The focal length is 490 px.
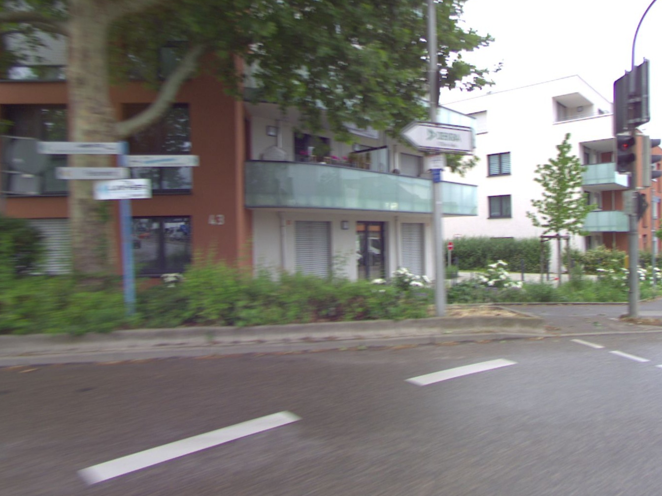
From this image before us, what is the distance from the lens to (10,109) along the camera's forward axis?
1316 cm

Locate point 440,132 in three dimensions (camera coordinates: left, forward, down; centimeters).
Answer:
(-164, 723, -167)

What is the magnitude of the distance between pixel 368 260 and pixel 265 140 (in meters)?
7.63

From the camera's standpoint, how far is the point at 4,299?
20.6 feet

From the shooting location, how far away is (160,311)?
6.97 metres

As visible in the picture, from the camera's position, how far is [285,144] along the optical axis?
1610cm

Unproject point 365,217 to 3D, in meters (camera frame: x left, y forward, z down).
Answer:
(-1.35, 18.85, -1.14)

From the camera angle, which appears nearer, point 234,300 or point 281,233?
point 234,300

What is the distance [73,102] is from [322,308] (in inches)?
182

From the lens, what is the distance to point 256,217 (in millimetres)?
15269

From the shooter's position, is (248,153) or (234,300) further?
(248,153)

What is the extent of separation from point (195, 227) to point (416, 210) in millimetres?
8233

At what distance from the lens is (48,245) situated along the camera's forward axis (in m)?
6.82

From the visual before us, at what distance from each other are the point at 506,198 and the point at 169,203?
87.8 feet

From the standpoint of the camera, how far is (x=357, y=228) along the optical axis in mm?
18433

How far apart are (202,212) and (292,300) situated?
687 cm

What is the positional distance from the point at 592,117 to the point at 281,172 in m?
24.0

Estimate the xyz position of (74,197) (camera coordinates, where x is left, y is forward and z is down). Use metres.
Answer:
(3.64, 7.11, -0.69)

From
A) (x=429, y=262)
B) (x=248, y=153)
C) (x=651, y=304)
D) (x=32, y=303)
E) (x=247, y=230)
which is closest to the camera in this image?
(x=32, y=303)

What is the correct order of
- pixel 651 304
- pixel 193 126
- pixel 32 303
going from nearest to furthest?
pixel 32 303, pixel 651 304, pixel 193 126

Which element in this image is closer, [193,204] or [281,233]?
[193,204]

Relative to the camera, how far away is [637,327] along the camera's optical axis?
747 cm

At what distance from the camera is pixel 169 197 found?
12.9 meters
